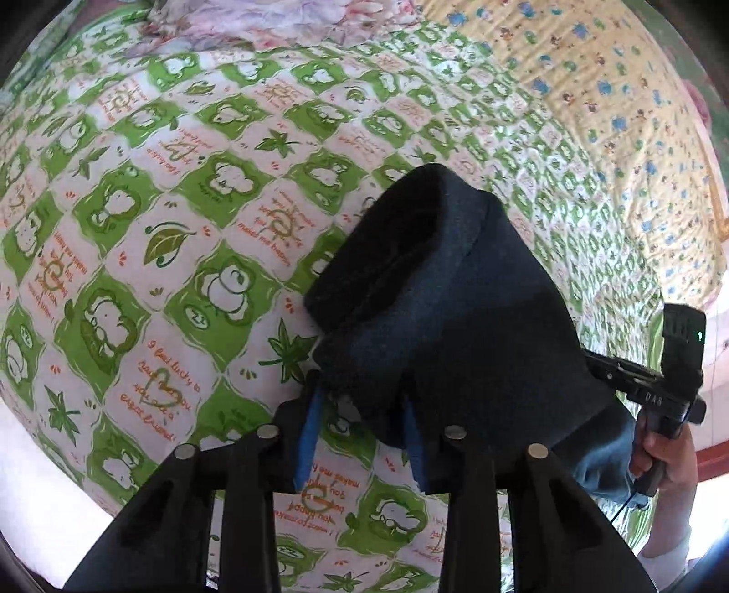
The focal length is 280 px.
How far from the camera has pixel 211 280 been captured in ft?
0.37

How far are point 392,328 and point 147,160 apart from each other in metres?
0.16

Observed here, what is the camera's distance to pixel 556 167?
0.35 m

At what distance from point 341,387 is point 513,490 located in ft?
0.24

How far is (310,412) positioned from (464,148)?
0.946 ft

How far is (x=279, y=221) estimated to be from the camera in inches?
5.34

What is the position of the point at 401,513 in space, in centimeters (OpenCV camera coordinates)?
(2.2, 10.7, 11.3)

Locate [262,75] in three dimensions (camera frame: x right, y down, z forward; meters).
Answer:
(-0.079, -0.187, 0.160)

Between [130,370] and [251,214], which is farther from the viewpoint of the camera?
[251,214]

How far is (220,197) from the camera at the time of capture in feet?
0.41

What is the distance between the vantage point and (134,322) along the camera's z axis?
9.1cm

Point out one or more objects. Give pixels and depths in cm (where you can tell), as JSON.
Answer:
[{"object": "yellow printed blanket", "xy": [614, 91]}, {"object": "green-and-white printed bedsheet", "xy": [159, 237], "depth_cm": 10.5}]

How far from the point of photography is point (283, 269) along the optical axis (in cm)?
12.9

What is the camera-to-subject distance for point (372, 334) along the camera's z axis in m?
0.10

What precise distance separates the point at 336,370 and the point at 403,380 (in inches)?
1.07

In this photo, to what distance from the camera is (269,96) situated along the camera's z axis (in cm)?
16.0

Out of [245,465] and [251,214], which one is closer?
[245,465]

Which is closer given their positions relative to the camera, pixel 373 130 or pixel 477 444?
pixel 477 444
